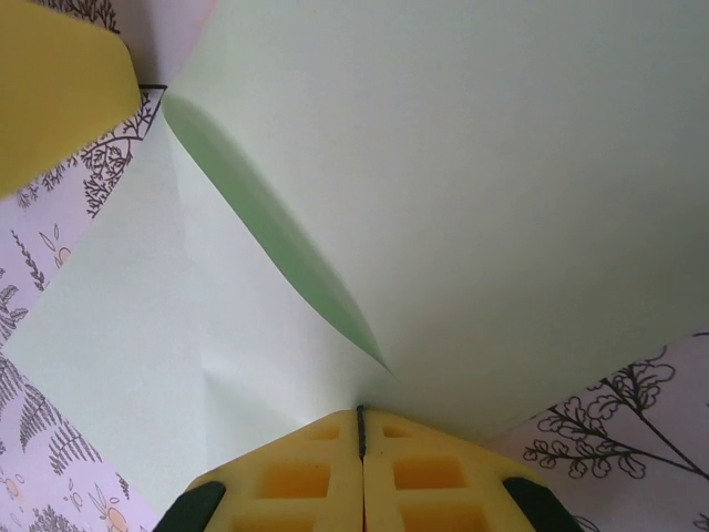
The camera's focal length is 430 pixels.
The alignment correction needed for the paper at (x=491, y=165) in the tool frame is 2.0 cm right and 5.7 cm up.
